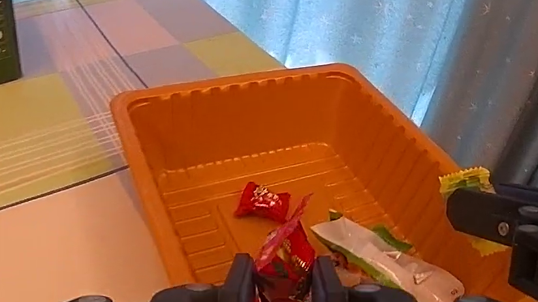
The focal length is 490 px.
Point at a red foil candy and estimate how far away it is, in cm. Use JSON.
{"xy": [256, 198], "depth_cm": 35.6}
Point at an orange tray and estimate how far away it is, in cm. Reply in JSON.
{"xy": [318, 131], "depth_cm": 44.0}
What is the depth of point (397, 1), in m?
0.92
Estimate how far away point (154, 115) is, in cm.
36.0
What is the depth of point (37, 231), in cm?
31.9
